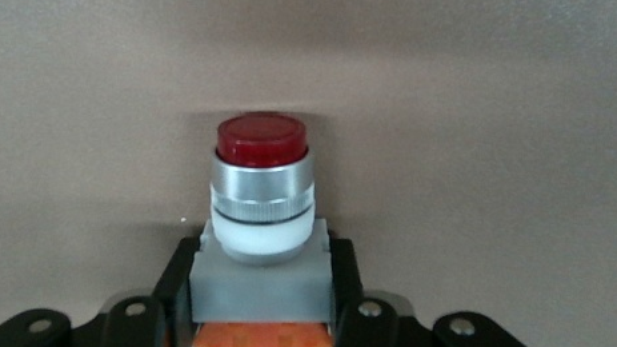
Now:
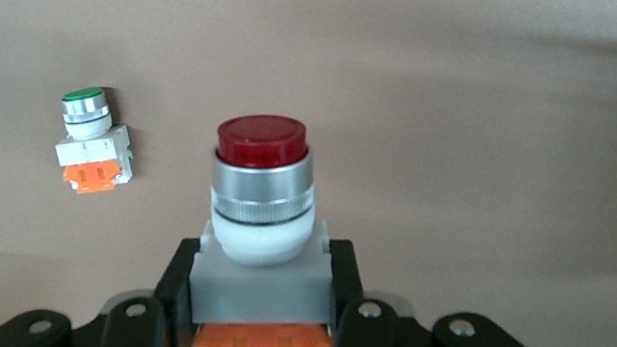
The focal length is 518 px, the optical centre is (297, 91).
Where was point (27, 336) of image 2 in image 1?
on the gripper
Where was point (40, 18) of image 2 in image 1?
out of view
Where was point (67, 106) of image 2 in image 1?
out of view
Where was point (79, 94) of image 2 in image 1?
out of view
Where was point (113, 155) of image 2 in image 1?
out of view
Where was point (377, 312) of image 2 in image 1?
on the gripper
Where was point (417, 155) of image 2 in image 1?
[554, 243]
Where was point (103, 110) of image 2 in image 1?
out of view
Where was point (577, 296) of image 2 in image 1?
out of view
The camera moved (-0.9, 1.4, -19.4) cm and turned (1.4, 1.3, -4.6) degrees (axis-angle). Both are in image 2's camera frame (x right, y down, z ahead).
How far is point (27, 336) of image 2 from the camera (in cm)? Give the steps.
Match in image 1: it moves with the camera, so can't triangulate
Estimated depth: about 10.5 cm
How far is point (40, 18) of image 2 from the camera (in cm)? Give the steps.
Match in image 1: out of view, so can't triangulate
Estimated depth: about 32.8 cm
